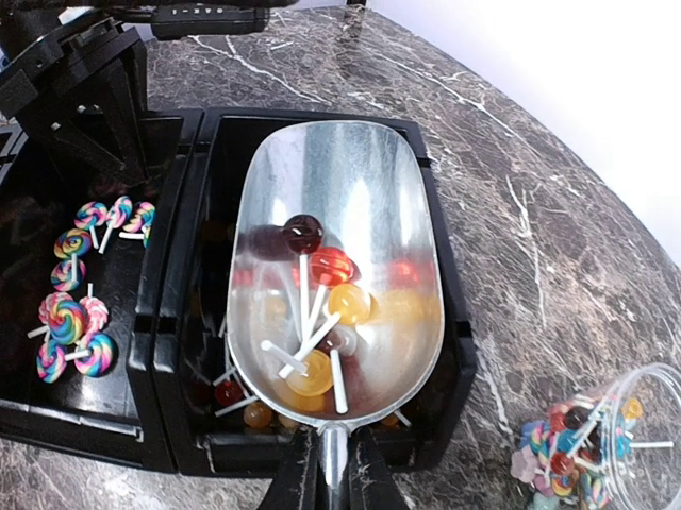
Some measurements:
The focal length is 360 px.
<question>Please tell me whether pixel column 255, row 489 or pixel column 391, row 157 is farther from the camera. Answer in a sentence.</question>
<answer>Seen from the camera, of pixel column 255, row 489 and pixel column 391, row 157 the further one is pixel column 255, row 489.</answer>
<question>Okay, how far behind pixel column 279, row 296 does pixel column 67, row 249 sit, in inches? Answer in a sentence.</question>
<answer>The depth of pixel column 67, row 249 minus the depth of pixel column 279, row 296 comes out to 3.3 inches.</answer>
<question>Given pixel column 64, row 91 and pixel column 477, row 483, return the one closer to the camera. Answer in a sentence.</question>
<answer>Of pixel column 64, row 91 and pixel column 477, row 483, nearest the camera position is pixel column 64, row 91.</answer>
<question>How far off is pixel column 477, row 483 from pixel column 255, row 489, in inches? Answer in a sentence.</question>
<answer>Going straight from pixel column 255, row 489 to pixel column 477, row 483 covers 5.2 inches.</answer>
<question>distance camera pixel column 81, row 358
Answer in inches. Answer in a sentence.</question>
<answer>Looking through the camera, pixel column 81, row 358 is about 6.6 inches away.</answer>
